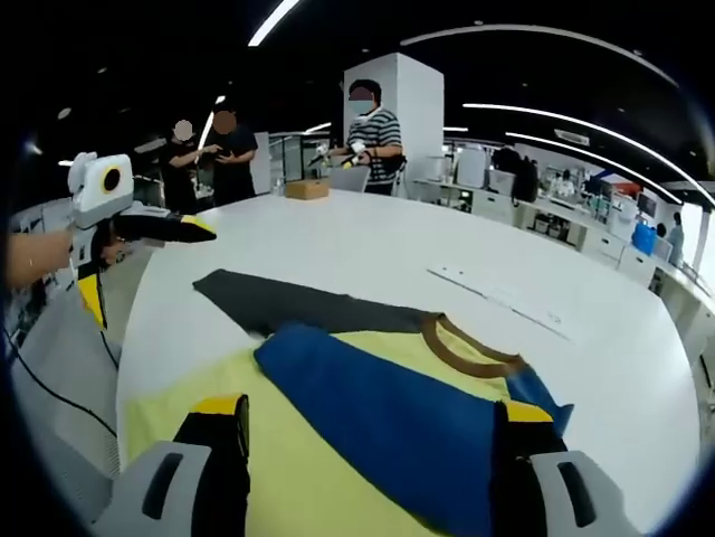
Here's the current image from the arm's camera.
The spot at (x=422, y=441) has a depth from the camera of 16.4 centimeters.
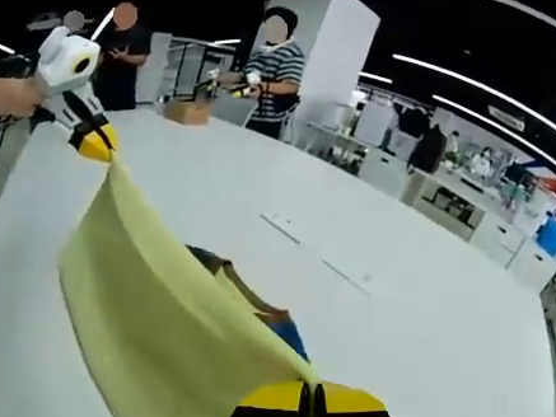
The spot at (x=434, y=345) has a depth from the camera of 32.1 centimeters.
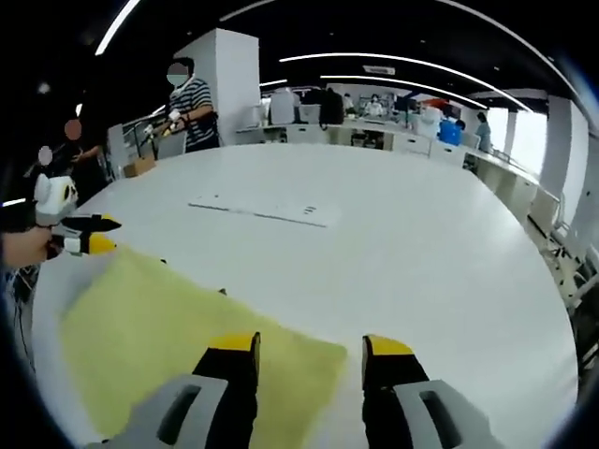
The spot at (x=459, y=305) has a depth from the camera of 15.2 centimeters.
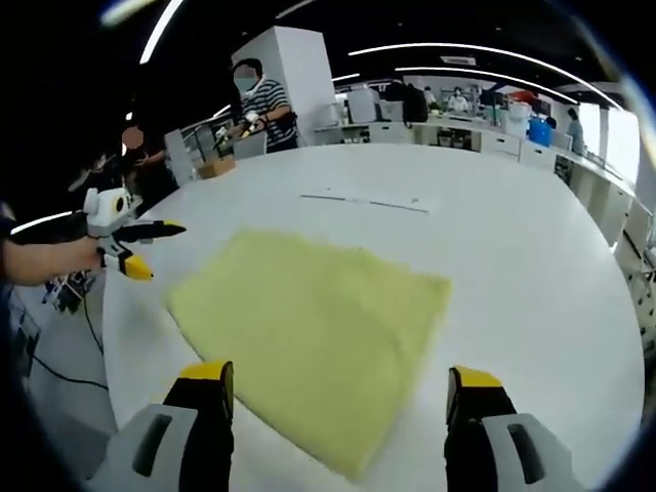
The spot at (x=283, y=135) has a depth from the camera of 140.4 centimeters.
